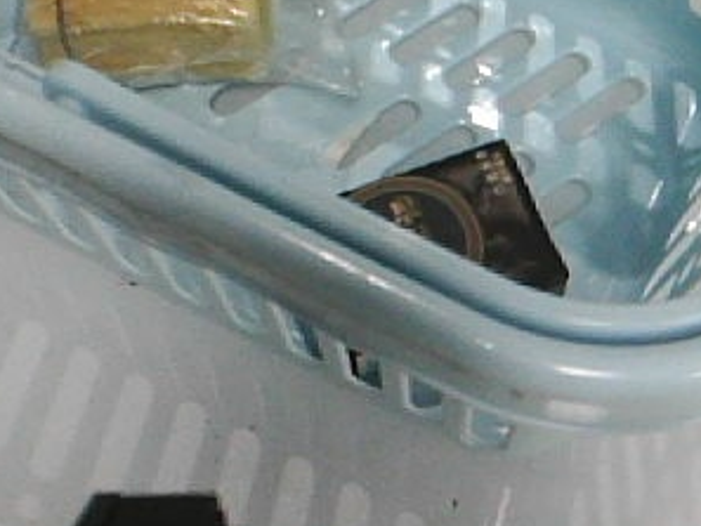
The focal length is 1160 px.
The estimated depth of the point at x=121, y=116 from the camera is 7.9 inches.
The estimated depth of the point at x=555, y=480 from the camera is 14.2 inches.
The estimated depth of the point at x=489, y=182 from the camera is 14.3 inches.
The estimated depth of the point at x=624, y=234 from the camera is 15.2 inches.
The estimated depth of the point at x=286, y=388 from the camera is 14.7 inches.
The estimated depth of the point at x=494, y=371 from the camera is 7.2 inches.
